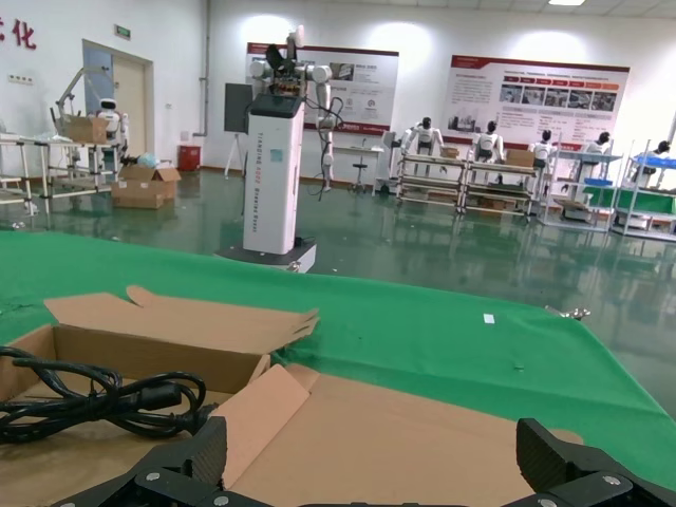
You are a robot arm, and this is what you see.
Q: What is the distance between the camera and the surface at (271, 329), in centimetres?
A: about 55.6 centimetres
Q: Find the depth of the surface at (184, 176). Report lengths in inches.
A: about 256.4 inches
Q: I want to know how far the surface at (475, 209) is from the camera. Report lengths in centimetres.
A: about 599.0 centimetres
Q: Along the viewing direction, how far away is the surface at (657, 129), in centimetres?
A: about 579.8 centimetres
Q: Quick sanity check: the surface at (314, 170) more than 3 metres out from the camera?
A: yes
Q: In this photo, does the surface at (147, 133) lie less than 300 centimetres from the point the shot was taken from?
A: no
